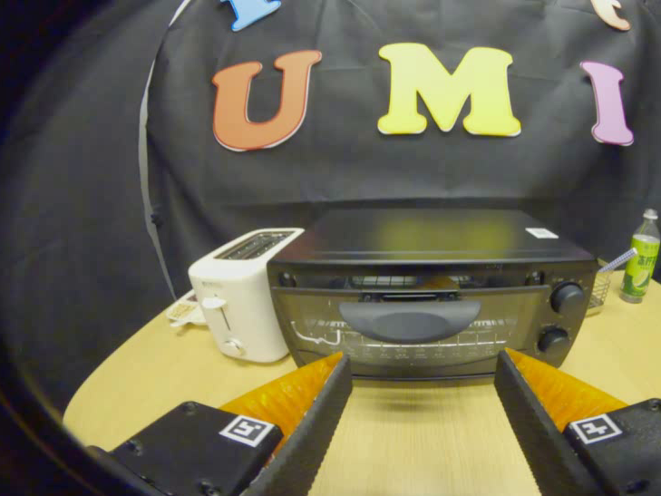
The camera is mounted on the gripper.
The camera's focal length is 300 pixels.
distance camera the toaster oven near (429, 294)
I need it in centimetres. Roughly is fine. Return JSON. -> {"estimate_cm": 23}
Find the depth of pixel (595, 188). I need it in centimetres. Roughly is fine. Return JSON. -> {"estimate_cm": 52}
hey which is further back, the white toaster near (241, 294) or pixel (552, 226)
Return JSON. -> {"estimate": "pixel (552, 226)"}
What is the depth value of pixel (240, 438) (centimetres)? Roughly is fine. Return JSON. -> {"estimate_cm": 7}
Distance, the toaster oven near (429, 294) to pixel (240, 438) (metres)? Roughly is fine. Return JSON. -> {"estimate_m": 0.20}
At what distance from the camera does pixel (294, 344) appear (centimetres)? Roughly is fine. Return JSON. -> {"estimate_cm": 29}
